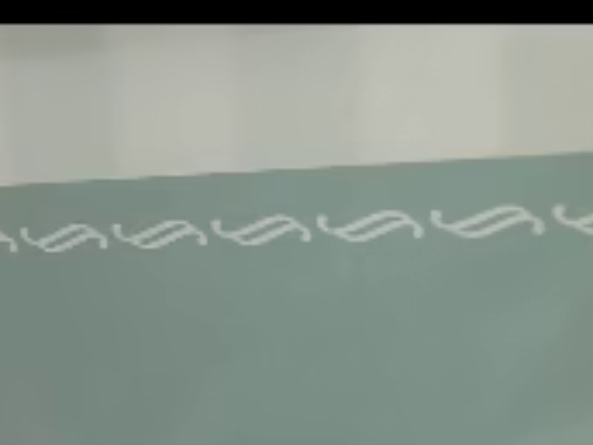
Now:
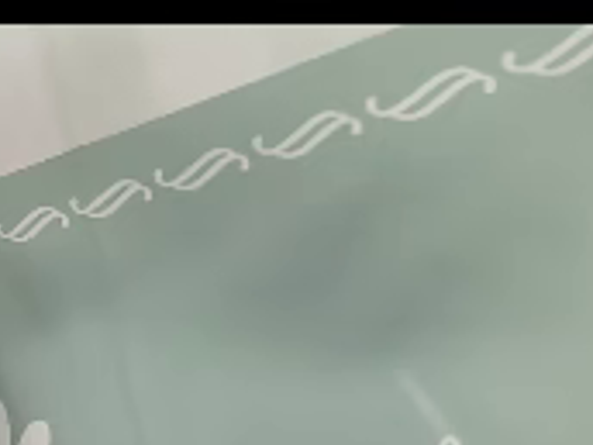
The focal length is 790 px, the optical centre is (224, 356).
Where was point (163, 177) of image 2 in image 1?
[121, 232]
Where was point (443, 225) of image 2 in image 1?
[364, 327]
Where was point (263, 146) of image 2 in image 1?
[221, 229]
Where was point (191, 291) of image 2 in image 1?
[138, 333]
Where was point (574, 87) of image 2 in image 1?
[478, 251]
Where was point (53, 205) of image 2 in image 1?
[1, 229]
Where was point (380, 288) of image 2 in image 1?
[307, 363]
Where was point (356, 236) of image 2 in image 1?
[293, 320]
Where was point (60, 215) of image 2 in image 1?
[8, 240]
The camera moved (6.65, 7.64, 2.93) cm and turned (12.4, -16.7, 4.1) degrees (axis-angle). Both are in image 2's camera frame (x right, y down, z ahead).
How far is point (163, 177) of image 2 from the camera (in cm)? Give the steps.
Same point in image 1: (121, 232)
Lens distortion: small
With the camera's turn undone = (121, 232) rotated by (-12.4, 16.7, -4.1) degrees = (351, 404)
Disparity in y = 404 - 177 = 227 px
Pixels from centre = 404 - 356 = 48 px
Depth = (focal length · move down - pixels from centre · move ahead) / disparity = (790 · 7.64 - 48 · 2.93) / 227 = (6035.6 - 140.64) / 227 = 5894.96 / 227 = 26.0 cm
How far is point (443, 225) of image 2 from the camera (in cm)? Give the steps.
Same point in image 1: (364, 327)
Lens distortion: small
With the camera's turn undone = (364, 327) rotated by (-12.4, 16.7, -4.1) degrees = (631, 486)
Disparity in y = 486 - 225 = 261 px
Pixels from centre = 486 - 356 = 130 px
Depth = (focal length · move down - pixels from centre · move ahead) / disparity = (790 · 7.64 - 130 · 2.93) / 261 = (6035.6 - 380.9) / 261 = 5654.7 / 261 = 21.7 cm
